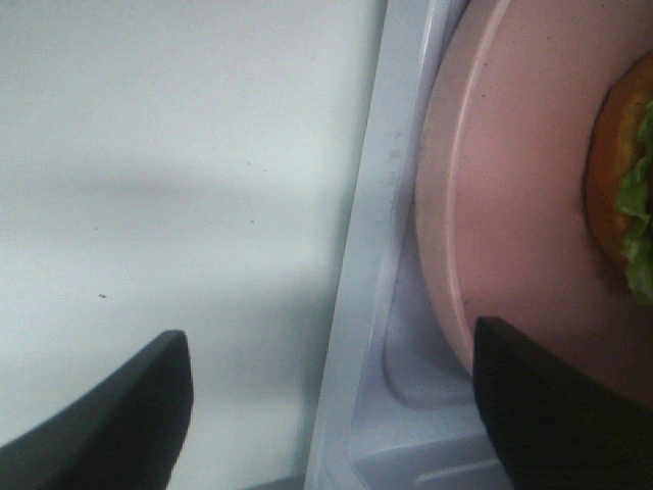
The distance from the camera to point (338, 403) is 21.0 centimetres.
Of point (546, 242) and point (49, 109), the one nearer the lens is point (49, 109).
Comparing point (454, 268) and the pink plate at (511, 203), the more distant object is the pink plate at (511, 203).
